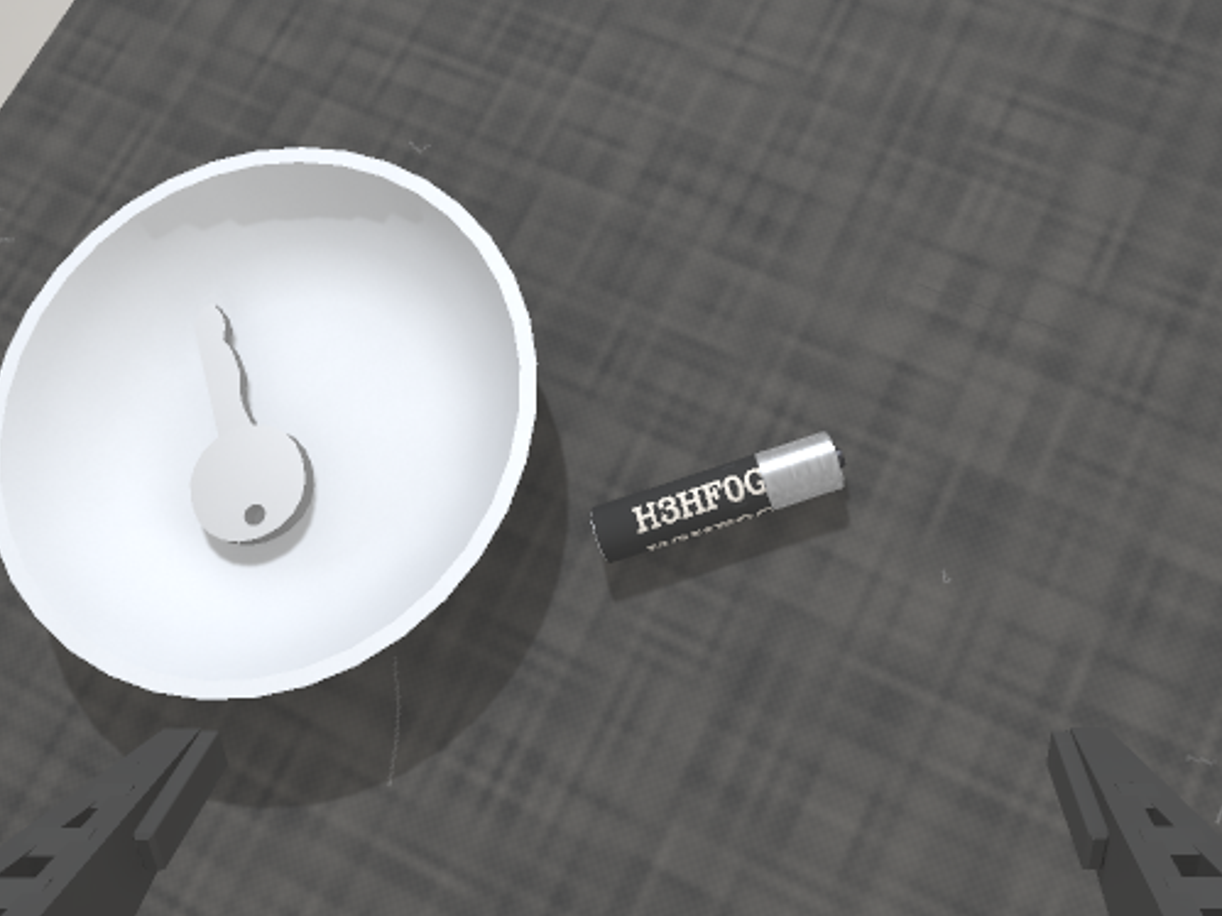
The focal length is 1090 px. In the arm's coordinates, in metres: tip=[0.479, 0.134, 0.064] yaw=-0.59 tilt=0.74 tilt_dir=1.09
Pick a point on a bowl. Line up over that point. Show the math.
Bowl: pixel (329, 363)
Where the gripper would land if lowered straight down: (709, 745)
Gap right in the picture ≈ -0.073 m
Gap up in the picture ≈ 0.070 m
Picture right, in the arm's axes = (cos(yaw), sin(yaw)) = (cos(-0.59), sin(-0.59)) = (0.831, -0.556)
Picture up, in the arm's axes = (-sin(yaw), cos(yaw)) = (0.556, 0.831)
Move = gap right * picture right + gap up * picture up = -0.073 * (0.831, -0.556) + 0.070 * (0.556, 0.831) = (-0.022, 0.099) m
Target = tip + move = (0.479, 0.134) + (-0.022, 0.099) = (0.457, 0.233) m
Length of the move = sqrt((-0.022)^2 + 0.099^2) = 0.101 m
Lined up before the move (within 0.02 m)? 0.101 >= 0.02, so no
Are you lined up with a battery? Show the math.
Battery: pixel (718, 498)
Where the gripper would land if lowered straight down: (709, 745)
Gap right in the picture ≈ 0.002 m
Gap up in the picture ≈ 0.041 m
Picture right, in the arm's axes = (cos(yaw), sin(yaw)) = (cos(-0.59), sin(-0.59)) = (0.831, -0.556)
Picture up, in the arm's axes = (-sin(yaw), cos(yaw)) = (0.556, 0.831)
Move = gap right * picture right + gap up * picture up = 0.002 * (0.831, -0.556) + 0.041 * (0.556, 0.831) = (0.024, 0.033) m
Target = tip + move = (0.479, 0.134) + (0.024, 0.033) = (0.503, 0.167) m
Length of the move = sqrt(0.024^2 + 0.033^2) = 0.041 m
Lined up (within 0.02 m)? 0.041 >= 0.02, so no
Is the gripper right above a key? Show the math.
Key: pixel (243, 451)
Where the gripper would land if lowered straight down: (709, 745)
Gap right in the picture ≈ -0.086 m
Gap up in the picture ≈ 0.052 m
Picture right, in the arm's axes = (cos(yaw), sin(yaw)) = (cos(-0.59), sin(-0.59)) = (0.831, -0.556)
Picture up, in the arm's axes = (-sin(yaw), cos(yaw)) = (0.556, 0.831)
Move = gap right * picture right + gap up * picture up = -0.086 * (0.831, -0.556) + 0.052 * (0.556, 0.831) = (-0.043, 0.091) m
Target = tip + move = (0.479, 0.134) + (-0.043, 0.091) = (0.436, 0.225) m
Length of the move = sqrt((-0.043)^2 + 0.091^2) = 0.101 m
Lined up (within 0.02 m)? 0.101 >= 0.02, so no
